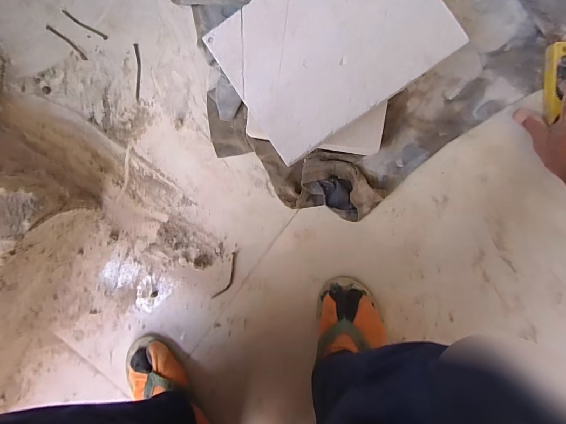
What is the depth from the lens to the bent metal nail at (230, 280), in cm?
59.2
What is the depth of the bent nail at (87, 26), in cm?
62.0
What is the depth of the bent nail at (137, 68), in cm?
61.0
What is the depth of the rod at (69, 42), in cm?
62.5
